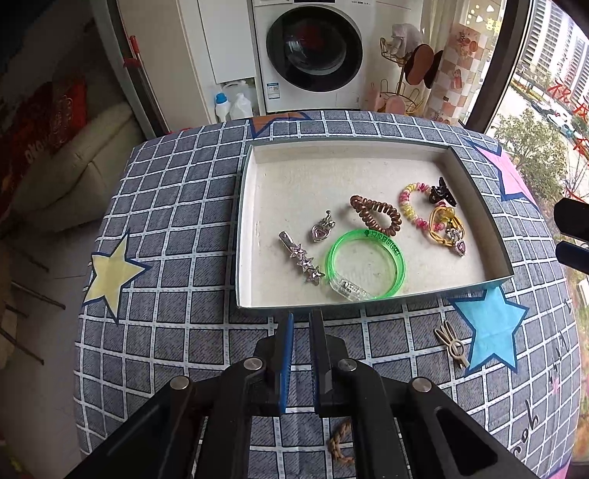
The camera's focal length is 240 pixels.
What's the distance to pixel (129, 409) from the camera position?
[A] 251 mm
[B] 161 mm
B

Depth of pixel (197, 117) from the viewer?
[A] 989 mm
[B] 3403 mm
[C] 533 mm
[D] 1835 mm
A

Pixel (196, 74): more than 480 mm from the lens or not?
[A] Yes
[B] No
A

please estimate depth for pixel (354, 145)
[A] 460 mm
[B] 298 mm
B

Say the depth of pixel (125, 295).
[A] 231 mm
[B] 118 mm
A

Checking: how far is pixel (359, 340) from pixel (156, 281)?
[A] 140 mm
[B] 365 mm
[C] 226 mm
C

Pixel (156, 281) — depth?
[A] 140 mm
[B] 408 mm
[C] 239 mm
[D] 697 mm
C

